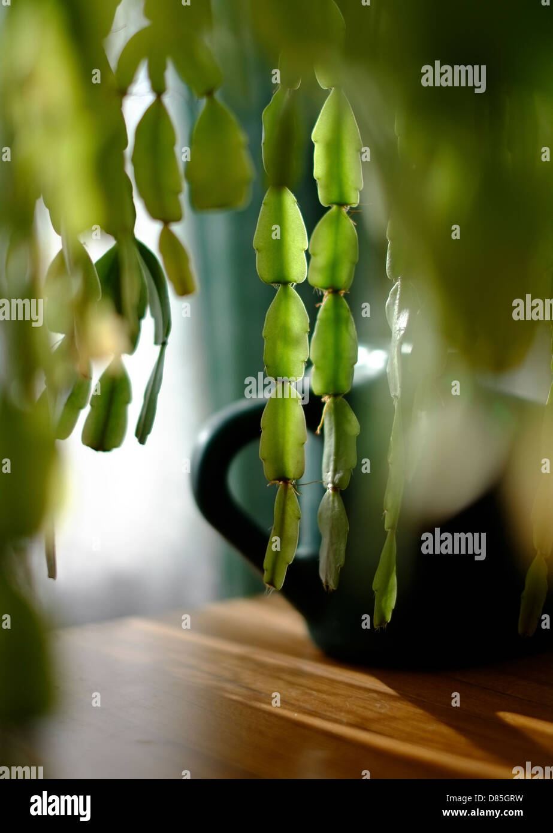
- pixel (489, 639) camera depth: 52 centimetres.
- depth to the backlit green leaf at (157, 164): 39 centimetres.
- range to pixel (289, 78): 39 centimetres.
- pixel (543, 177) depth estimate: 37 centimetres.
